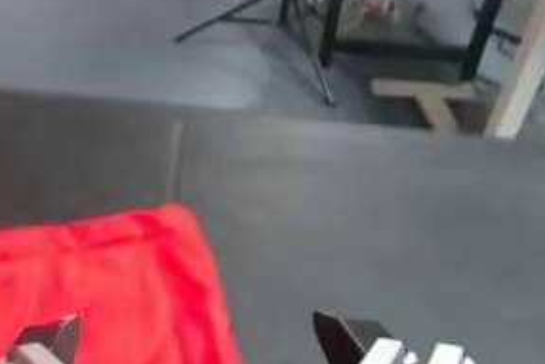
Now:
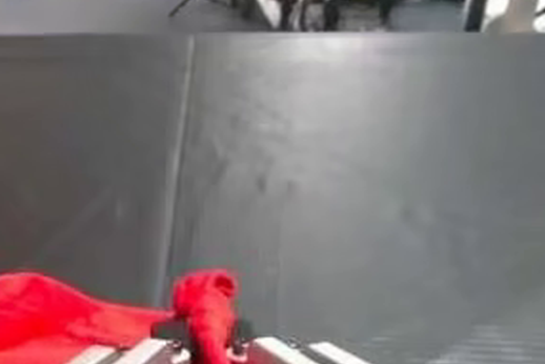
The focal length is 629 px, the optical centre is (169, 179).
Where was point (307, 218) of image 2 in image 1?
out of view
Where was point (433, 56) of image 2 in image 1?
[516, 199]
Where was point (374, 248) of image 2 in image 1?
out of view
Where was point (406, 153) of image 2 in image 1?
out of view
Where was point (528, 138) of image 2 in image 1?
out of view
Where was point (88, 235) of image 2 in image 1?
out of view
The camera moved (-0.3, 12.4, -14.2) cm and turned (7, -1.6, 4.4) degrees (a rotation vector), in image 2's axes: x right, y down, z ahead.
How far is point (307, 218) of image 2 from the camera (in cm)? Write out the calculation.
Same point in image 1: out of view, so can't triangulate
Estimated depth: about 28.9 cm
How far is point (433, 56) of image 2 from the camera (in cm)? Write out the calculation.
Same point in image 1: (516, 199)
Lens distortion: small
Without the rotation = (516, 199) rotated by (-7, 1.6, -4.4) degrees = (546, 249)
Parallax in y = 249 - 56 = 193 px
Pixels from centre = 249 - 179 = 70 px
Depth = (focal length * move down - pixels from centre * move ahead) / parallax = (629 * 12.4 - 70 * (-14.2)) / 193 = (7799.6 - (-994)) / 193 = 8793.6 / 193 = 45.6 cm
